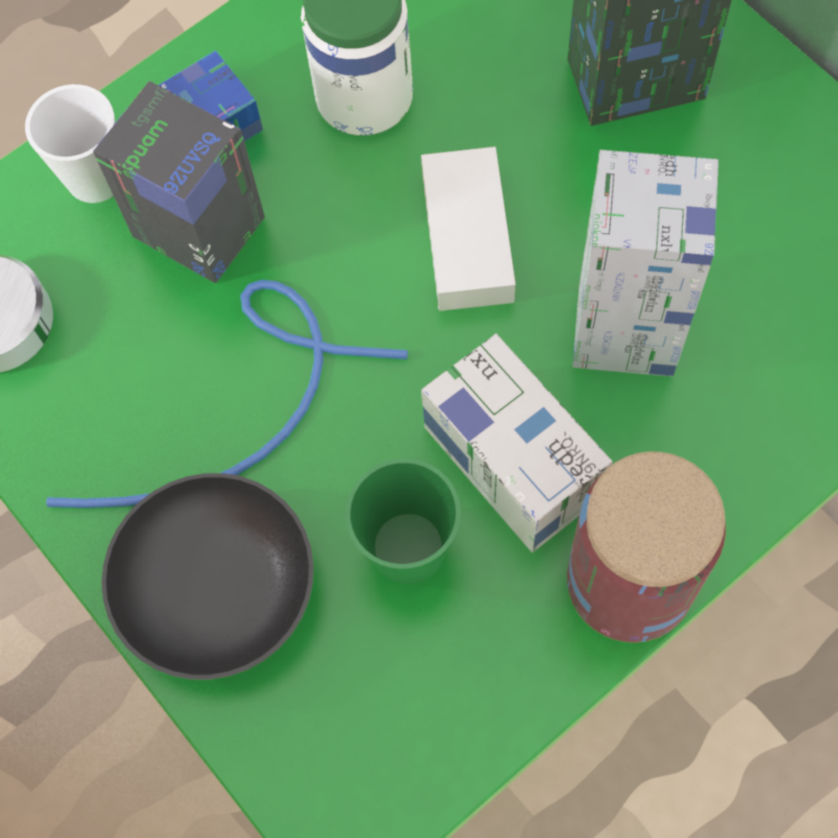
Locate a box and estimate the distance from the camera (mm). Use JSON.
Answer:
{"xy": [644, 261], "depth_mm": 868}

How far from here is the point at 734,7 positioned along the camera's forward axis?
114.1cm

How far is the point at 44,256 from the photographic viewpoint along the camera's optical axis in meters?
1.081

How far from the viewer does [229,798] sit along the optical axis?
1.584 m

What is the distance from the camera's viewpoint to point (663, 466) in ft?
2.755

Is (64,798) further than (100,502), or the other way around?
(64,798)

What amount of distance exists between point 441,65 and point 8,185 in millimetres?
354

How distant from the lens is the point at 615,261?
873 mm

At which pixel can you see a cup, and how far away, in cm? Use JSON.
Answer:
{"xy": [72, 134], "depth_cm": 108.4}

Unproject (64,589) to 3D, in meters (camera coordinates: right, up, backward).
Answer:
(-0.421, -0.203, -1.680)

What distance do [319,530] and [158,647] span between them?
137 mm

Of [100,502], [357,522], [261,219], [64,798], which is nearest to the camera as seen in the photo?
[357,522]

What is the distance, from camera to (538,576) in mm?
975

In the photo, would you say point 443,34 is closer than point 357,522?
No

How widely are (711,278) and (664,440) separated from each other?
135mm

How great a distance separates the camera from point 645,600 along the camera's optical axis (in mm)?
844

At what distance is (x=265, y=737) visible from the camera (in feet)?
3.091

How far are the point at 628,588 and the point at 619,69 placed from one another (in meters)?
0.415

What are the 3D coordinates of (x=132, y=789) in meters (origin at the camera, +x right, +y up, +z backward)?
(-0.323, -0.418, -1.592)
